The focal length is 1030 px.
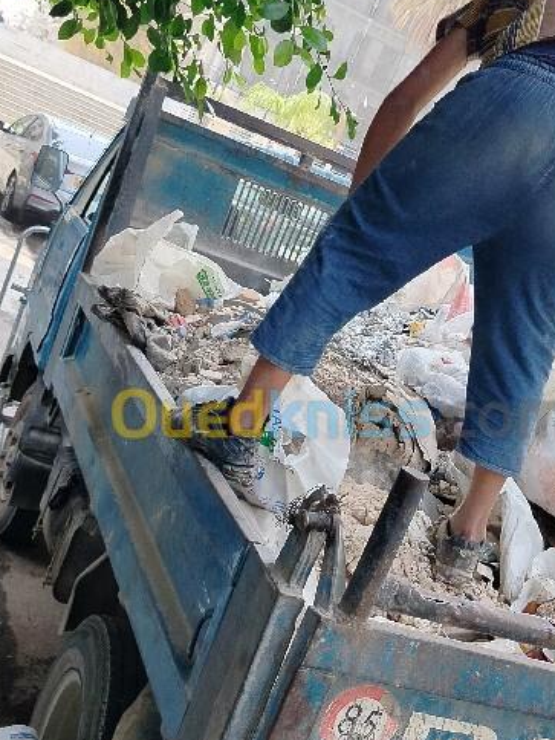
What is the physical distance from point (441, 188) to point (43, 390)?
2.58 metres

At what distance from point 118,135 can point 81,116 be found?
27.5 m

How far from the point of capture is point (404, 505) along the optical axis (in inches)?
57.2

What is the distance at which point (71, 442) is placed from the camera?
345cm

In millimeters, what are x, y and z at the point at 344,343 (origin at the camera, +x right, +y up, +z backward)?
(236, 91, -3589)

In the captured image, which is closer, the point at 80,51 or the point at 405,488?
the point at 405,488

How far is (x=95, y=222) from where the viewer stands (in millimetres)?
4190

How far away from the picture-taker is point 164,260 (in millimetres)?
3818

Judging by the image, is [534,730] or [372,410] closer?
[534,730]

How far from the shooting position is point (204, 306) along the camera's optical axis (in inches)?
147

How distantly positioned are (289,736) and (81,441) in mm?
1782

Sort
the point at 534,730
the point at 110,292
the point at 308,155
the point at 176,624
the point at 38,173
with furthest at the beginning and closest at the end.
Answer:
1. the point at 38,173
2. the point at 308,155
3. the point at 110,292
4. the point at 176,624
5. the point at 534,730

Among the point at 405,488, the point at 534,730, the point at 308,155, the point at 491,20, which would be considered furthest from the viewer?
the point at 308,155

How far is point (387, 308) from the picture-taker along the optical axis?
4.22 metres

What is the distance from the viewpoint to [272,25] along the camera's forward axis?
2.97m

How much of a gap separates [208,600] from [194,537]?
0.20 meters

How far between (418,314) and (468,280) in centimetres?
42

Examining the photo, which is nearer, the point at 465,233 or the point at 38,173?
the point at 465,233

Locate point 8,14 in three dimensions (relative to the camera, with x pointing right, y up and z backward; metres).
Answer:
(-11.42, 15.12, -45.54)

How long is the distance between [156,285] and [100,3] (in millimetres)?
983

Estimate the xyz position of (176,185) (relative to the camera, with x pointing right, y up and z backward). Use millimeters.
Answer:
(-442, 811, -4641)

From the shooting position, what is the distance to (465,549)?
2.35m

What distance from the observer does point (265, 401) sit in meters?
2.26
